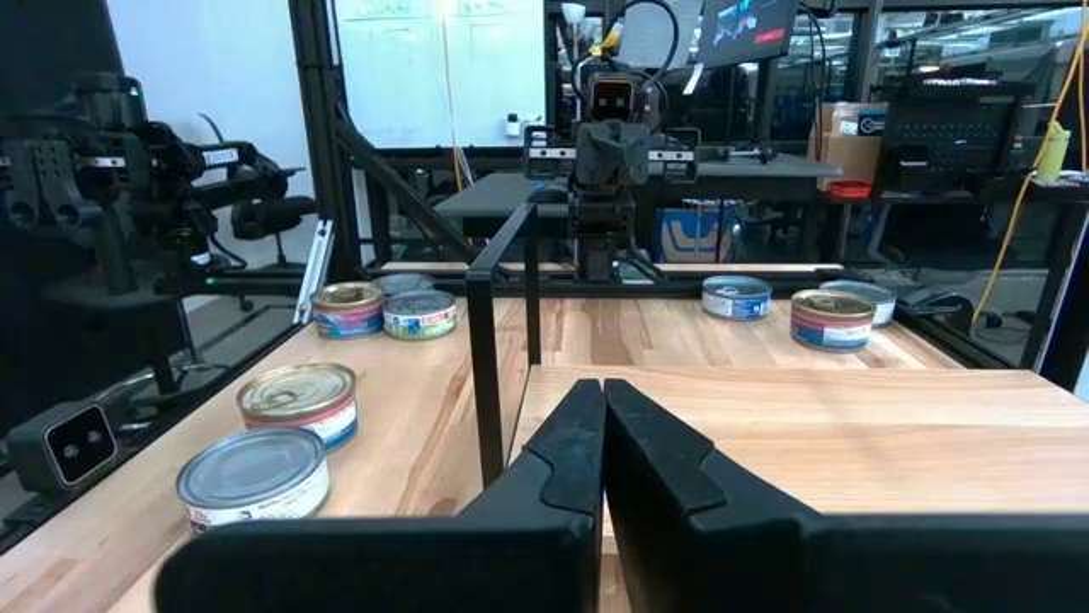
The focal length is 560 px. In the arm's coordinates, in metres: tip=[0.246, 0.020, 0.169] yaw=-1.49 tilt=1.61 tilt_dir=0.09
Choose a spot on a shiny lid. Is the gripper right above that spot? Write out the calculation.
Shiny lid: at (259, 462)
Spot straight below the gripper: below the picture
Gap right in the picture ≈ -0.202 m
Gap up in the picture ≈ 0.209 m
Picture right, in the arm's axes = (cos(yaw), sin(yaw)) = (cos(-1.49), sin(-1.49)) = (0.081, -0.997)
Picture up, in the arm's axes = (-sin(yaw), cos(yaw)) = (0.997, 0.081)
Move = gap right × picture right + gap up × picture up = -0.202 × (0.081, -0.997) + 0.209 × (0.997, 0.081) = (0.192, 0.218) m
Goal = tip + move = (0.246, 0.020) + (0.192, 0.218) = (0.438, 0.238) m
Distance to move = √(0.192² + 0.218²) = 0.290 m
Lined up (within 0.02 m)? 0.290 ≥ 0.02, so no
